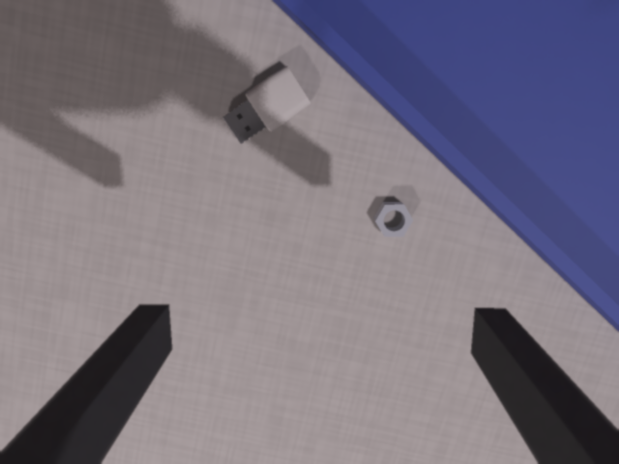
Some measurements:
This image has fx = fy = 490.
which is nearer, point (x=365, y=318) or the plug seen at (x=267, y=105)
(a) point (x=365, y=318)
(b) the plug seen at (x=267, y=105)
b
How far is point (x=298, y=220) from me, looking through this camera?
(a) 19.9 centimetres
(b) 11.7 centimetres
a
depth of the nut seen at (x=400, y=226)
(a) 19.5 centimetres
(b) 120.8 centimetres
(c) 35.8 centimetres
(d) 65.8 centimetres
a
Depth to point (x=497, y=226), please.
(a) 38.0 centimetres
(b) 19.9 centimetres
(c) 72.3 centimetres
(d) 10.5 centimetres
b
